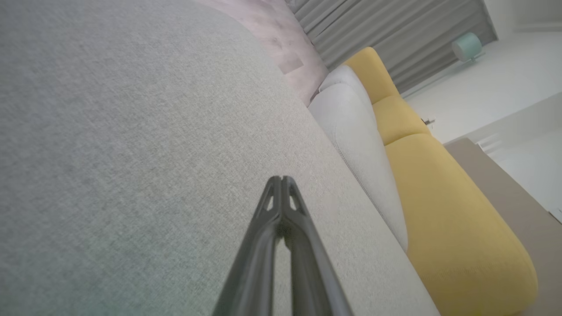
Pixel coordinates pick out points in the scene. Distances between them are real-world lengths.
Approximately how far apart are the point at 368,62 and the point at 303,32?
46.86 inches

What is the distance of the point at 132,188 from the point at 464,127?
2.243 m

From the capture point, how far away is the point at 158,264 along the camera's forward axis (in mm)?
119

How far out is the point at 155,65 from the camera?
17.6 centimetres

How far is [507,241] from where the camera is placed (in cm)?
66.2

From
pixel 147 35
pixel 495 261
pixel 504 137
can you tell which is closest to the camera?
pixel 147 35

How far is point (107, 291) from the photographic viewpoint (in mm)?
100

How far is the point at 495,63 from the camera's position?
2175 millimetres

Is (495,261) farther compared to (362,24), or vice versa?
(362,24)

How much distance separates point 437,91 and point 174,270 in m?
3.286

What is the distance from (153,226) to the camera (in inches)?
4.88

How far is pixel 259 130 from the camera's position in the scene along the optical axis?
24.7 centimetres

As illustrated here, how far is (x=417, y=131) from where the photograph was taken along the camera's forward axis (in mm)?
1552

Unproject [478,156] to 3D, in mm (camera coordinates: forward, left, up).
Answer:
(1380, -1321, 70)

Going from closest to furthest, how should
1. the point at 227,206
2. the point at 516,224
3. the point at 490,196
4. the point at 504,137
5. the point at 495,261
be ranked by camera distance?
the point at 227,206, the point at 495,261, the point at 516,224, the point at 490,196, the point at 504,137

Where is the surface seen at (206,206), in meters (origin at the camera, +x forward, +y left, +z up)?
(0.154, 0.054, -0.029)

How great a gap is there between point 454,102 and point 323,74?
58.50 inches

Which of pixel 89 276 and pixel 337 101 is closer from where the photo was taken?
pixel 89 276

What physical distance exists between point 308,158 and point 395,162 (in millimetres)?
1262

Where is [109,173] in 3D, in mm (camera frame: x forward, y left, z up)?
(119, 97, -4)

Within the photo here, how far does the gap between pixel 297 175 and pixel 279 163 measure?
0.033m

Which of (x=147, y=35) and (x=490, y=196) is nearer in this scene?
(x=147, y=35)

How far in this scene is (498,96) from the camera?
1704mm
